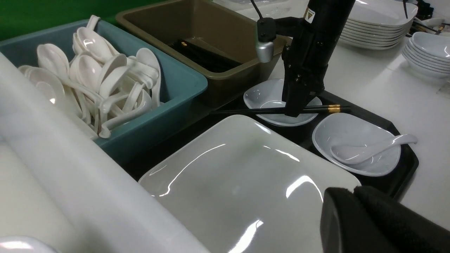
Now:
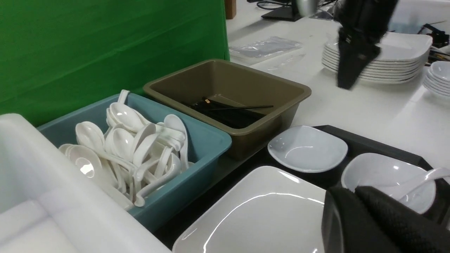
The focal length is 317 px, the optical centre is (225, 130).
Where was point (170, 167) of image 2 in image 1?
[140, 104]
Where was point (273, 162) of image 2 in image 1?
[247, 112]
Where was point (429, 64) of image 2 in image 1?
[409, 35]
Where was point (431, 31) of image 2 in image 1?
[417, 2]
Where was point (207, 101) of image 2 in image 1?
[184, 44]
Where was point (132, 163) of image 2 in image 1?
[98, 94]
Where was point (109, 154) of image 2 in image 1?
[73, 82]
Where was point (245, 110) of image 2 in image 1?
[225, 57]
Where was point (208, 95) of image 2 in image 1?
[186, 37]
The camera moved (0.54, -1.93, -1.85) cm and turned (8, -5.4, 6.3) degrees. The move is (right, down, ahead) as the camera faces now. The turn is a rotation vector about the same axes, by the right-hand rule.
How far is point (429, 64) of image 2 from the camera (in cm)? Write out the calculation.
Same point in image 1: (409, 35)
Lens distortion: small
Corrected for the turn = (409, 35) rotated by (-8, 5.4, -6.3) degrees = (434, 56)
Shift in y = 56 - 64 = -8 px, too small to triangulate
Depth ≈ 94.1 cm
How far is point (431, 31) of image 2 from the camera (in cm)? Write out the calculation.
Same point in image 1: (417, 2)
Lens distortion: small
Corrected for the turn = (417, 2) rotated by (-8, 5.4, -6.3) degrees = (436, 23)
Shift in y = 23 - 31 = -8 px, too small to triangulate
Depth ≈ 105.2 cm
